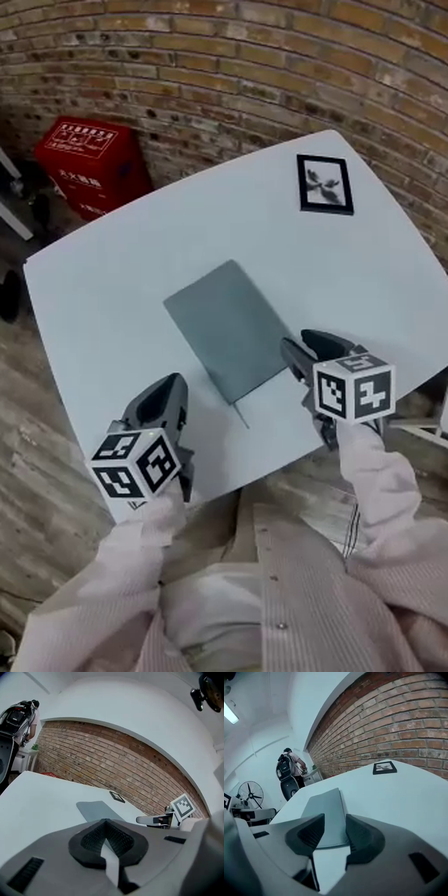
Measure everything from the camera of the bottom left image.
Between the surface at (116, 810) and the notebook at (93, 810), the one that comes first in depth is the notebook at (93, 810).
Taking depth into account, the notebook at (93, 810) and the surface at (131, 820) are 22 cm apart.
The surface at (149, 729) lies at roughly 57 cm from the camera.
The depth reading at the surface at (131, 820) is 33 cm.
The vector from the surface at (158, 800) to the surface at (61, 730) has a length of 181 cm.
